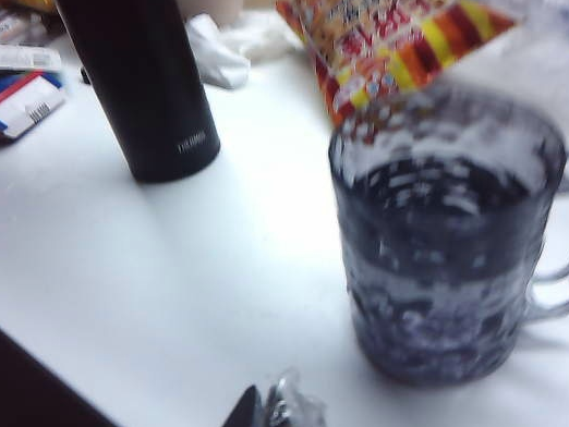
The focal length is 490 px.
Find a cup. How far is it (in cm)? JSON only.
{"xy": [448, 170], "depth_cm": 21.7}
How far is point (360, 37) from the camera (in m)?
0.357
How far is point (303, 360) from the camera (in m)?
0.219
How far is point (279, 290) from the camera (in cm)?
25.0
